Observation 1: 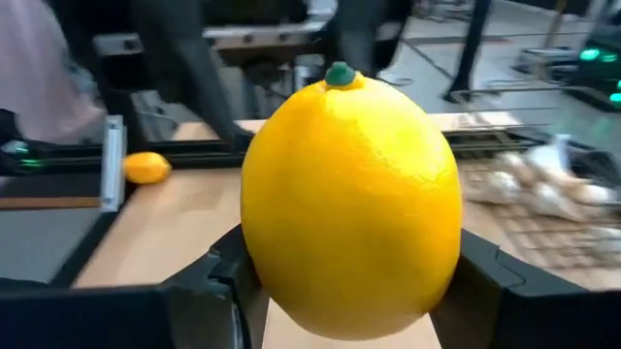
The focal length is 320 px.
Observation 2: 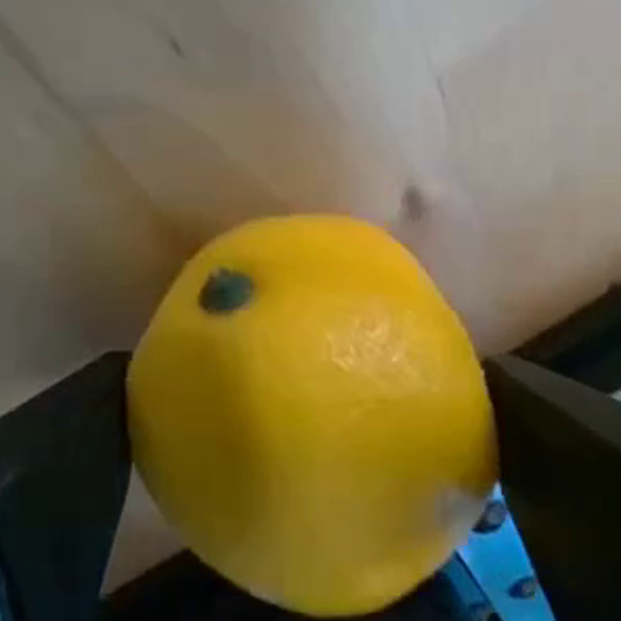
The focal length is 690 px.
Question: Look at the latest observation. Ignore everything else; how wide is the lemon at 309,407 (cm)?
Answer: about 4.7 centimeters

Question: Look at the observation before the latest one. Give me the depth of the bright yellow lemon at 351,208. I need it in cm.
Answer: about 6.6 centimeters

